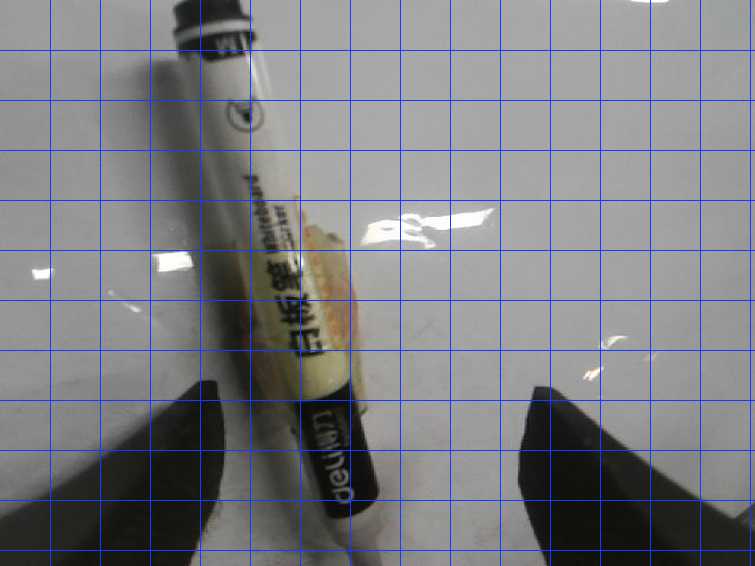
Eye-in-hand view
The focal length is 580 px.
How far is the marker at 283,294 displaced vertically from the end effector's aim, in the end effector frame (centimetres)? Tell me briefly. Roughly 2.7 cm up.
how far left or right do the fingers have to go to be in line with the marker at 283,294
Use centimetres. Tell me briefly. Should be 1.7 cm to the left.
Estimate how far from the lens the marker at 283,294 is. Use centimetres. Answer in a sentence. I'd estimate 10.9 cm.
